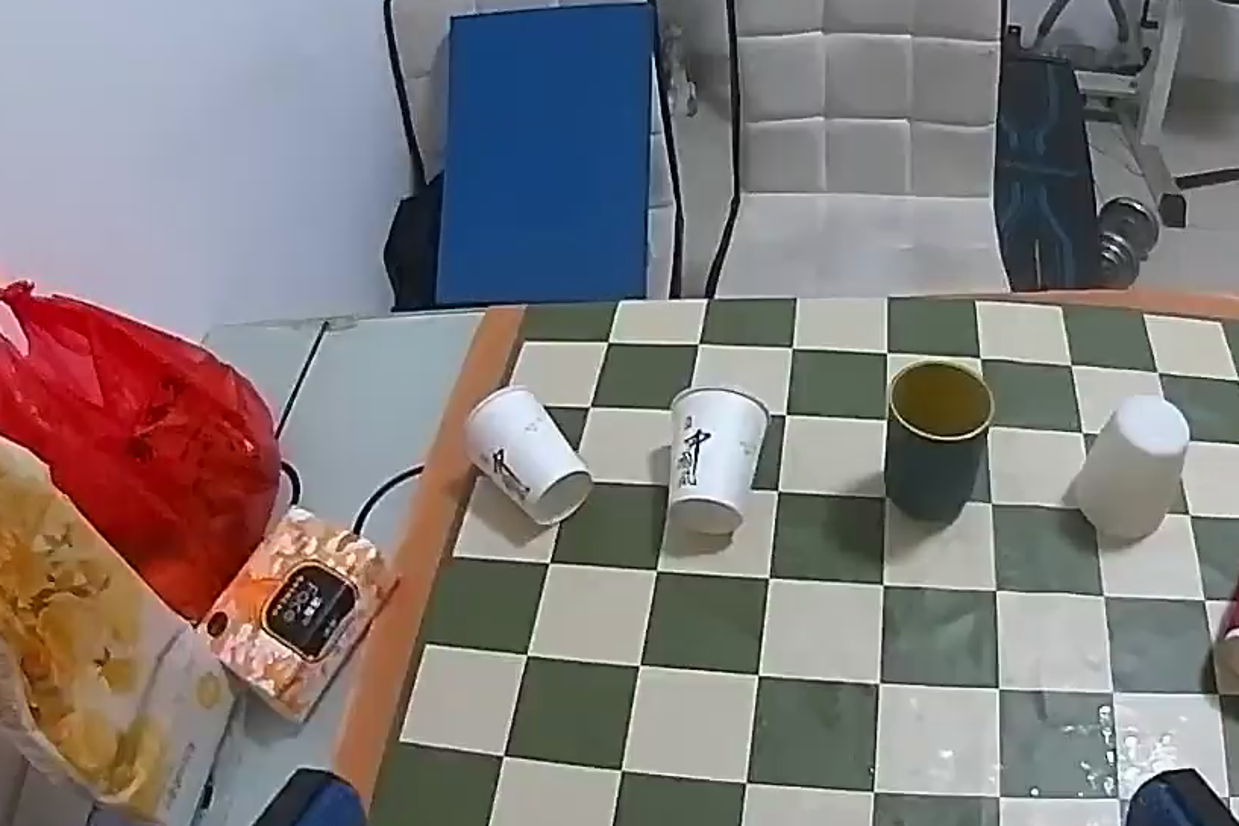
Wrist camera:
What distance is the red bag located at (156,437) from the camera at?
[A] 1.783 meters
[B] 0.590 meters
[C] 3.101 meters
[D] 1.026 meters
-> [B] 0.590 meters
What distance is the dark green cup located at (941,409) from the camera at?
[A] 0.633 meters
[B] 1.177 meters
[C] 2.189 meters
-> [A] 0.633 meters
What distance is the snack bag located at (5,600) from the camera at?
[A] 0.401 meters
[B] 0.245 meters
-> [A] 0.401 meters
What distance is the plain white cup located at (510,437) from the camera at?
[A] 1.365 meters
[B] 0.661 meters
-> [B] 0.661 meters
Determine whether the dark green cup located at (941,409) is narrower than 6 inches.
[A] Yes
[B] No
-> [A] Yes
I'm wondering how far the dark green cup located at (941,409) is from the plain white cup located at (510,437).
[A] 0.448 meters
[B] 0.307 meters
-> [B] 0.307 meters
